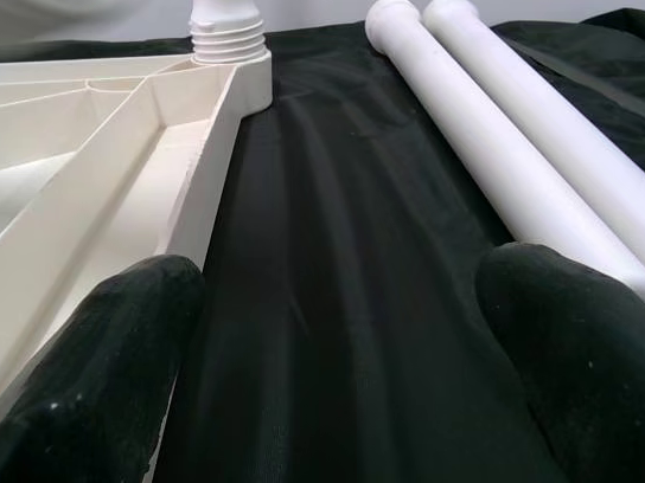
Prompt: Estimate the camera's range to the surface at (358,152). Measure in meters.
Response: Approx. 0.310 m

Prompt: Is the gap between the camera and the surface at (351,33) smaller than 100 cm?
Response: Yes

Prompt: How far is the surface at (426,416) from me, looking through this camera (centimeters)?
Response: Approx. 14.9 cm

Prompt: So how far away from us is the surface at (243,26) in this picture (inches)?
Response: Approx. 12.9 in

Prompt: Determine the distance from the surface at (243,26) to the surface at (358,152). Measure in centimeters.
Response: Approx. 12.2 cm

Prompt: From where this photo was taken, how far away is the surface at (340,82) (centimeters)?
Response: Approx. 42.2 cm

